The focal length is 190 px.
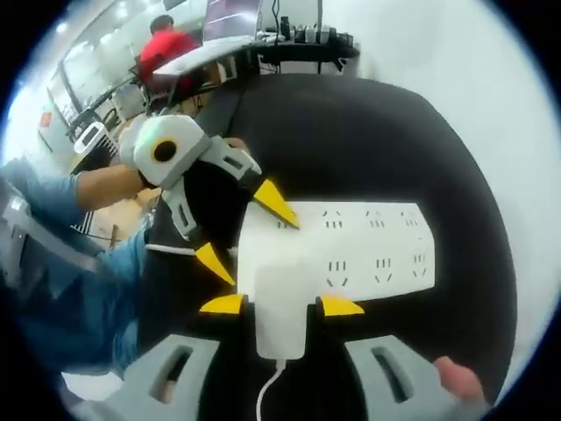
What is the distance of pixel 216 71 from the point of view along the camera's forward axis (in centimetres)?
151.2

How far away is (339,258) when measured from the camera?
0.16 m

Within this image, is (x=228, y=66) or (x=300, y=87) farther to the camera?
(x=228, y=66)

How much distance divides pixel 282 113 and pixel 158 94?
146.6 cm

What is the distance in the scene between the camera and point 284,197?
0.725 feet

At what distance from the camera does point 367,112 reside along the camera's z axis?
12.49 inches

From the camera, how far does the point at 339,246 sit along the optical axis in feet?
0.54

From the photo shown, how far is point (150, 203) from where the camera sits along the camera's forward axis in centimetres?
112.4

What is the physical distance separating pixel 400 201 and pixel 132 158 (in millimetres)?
318

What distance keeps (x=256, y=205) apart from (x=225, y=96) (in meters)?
0.36

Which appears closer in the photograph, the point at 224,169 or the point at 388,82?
the point at 224,169

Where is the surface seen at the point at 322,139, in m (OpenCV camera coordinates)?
(0.062, -0.114, 0.272)

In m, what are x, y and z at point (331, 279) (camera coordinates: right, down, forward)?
(0.042, 0.058, 0.149)

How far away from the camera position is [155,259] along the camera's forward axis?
0.621ft

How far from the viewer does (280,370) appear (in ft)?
0.40

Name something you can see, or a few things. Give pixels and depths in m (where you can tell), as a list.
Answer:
- white power strip (368, 246): 0.161 m
- white block-shaped lamp plug (280, 303)

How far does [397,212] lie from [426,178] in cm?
12.1

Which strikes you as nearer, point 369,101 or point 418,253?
point 418,253
